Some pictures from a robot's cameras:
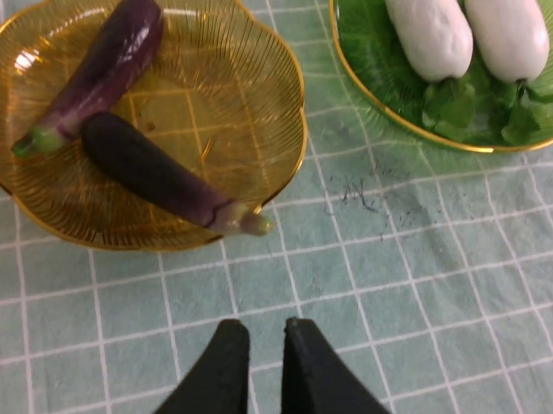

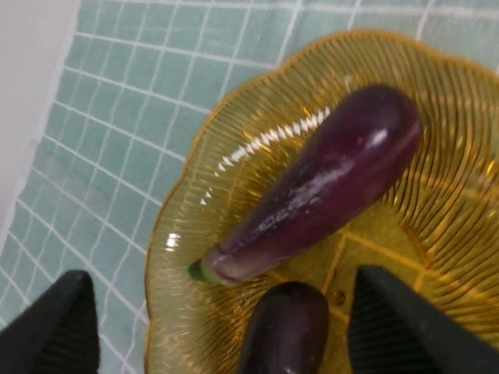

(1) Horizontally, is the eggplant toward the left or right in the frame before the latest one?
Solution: left
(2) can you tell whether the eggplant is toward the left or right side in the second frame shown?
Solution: right
